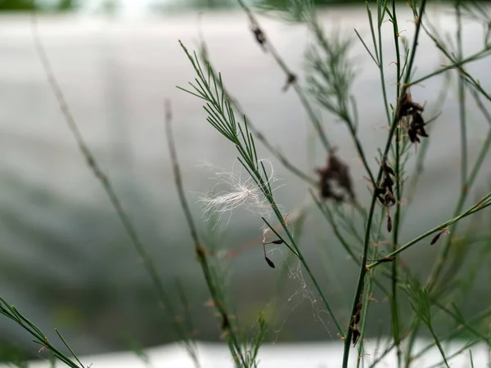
Q: The dried seed cluster at pixel (386,191) length?
A: 2.5 cm
Q: How far from the camera would you say the dried seed cluster at pixel (386,191) is?
A: 34.3 cm
Q: From the camera, how far is the green stem with nodes at pixel (108,187)?
A: 49.7 cm
